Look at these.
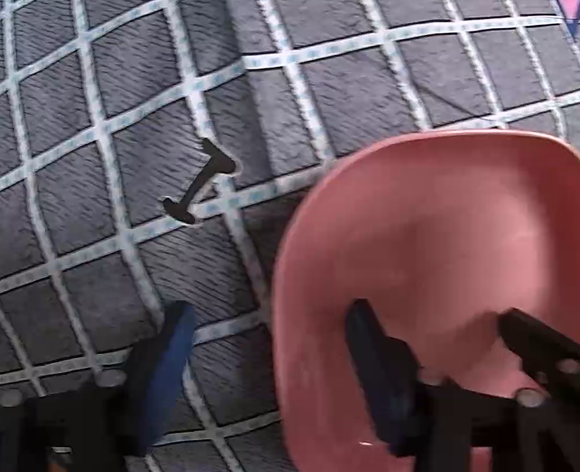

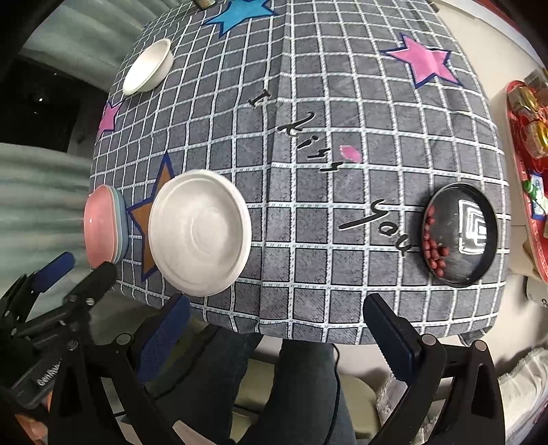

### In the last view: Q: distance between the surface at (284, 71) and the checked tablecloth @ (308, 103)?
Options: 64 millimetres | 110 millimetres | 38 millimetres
64 millimetres

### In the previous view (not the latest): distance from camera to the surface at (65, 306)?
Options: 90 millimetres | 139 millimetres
139 millimetres

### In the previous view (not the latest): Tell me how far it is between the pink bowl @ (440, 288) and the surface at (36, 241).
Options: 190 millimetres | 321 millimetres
190 millimetres

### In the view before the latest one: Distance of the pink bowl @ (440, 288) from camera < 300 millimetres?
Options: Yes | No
Yes

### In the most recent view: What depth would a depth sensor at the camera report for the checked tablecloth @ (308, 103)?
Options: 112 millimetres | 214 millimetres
214 millimetres

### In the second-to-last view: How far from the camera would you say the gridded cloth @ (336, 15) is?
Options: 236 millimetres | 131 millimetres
131 millimetres

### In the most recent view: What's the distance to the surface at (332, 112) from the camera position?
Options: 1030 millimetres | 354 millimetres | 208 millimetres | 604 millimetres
208 millimetres

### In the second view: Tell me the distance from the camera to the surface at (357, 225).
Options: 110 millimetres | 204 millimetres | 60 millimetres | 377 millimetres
204 millimetres

